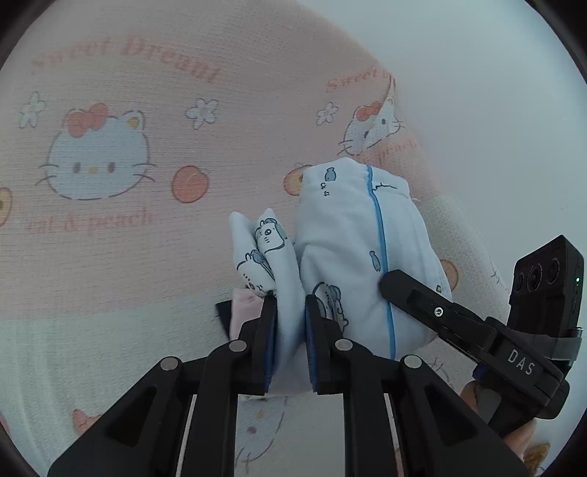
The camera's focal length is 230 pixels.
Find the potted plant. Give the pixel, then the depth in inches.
I'd need a view that shows the potted plant, and this one doesn't.
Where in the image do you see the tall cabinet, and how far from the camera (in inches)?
I can't answer that: there isn't a tall cabinet in the photo.
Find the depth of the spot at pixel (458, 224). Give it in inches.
Maybe 13.2 in.
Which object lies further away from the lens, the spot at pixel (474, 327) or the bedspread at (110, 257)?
The bedspread at (110, 257) is further away.
